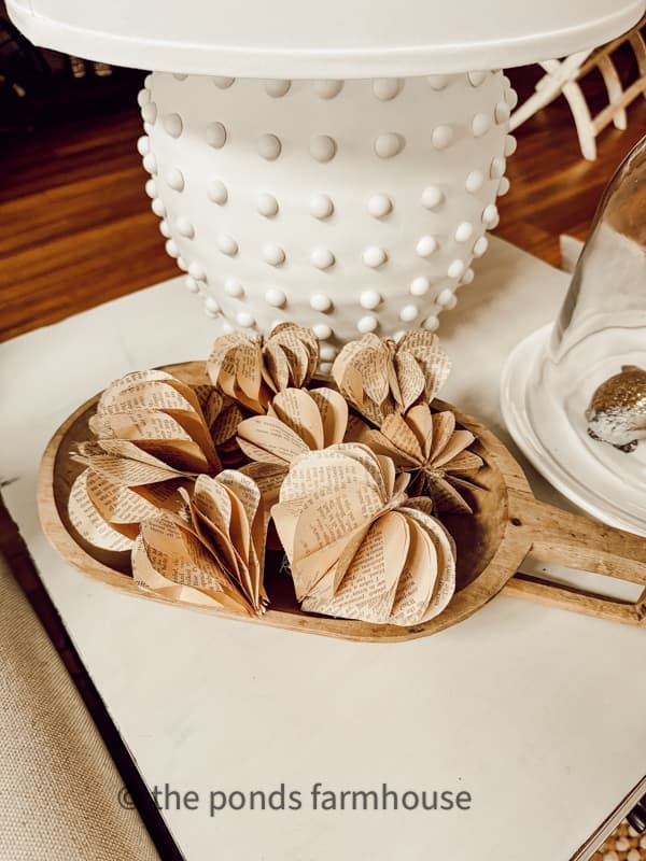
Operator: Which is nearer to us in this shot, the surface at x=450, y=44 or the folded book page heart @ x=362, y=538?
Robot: The surface at x=450, y=44.
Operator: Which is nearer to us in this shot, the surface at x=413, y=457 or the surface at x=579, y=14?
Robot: The surface at x=579, y=14.
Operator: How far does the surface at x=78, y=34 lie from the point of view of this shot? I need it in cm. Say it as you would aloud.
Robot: Forty-one centimetres.
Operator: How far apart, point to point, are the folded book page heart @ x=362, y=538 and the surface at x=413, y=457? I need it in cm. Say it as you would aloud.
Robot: Eight centimetres.
